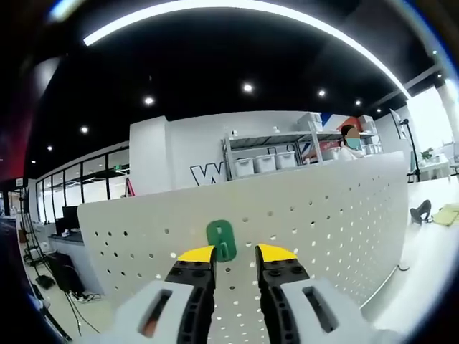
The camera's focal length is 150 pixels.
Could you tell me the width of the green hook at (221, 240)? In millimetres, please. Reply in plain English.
The width of the green hook at (221, 240) is 25 mm.
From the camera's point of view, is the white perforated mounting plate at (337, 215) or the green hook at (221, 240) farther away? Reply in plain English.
Out of the green hook at (221, 240) and the white perforated mounting plate at (337, 215), the one further from the camera is the white perforated mounting plate.
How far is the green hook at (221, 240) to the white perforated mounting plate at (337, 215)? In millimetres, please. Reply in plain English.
The white perforated mounting plate at (337, 215) lies at a distance from the green hook at (221, 240) of about 148 mm.
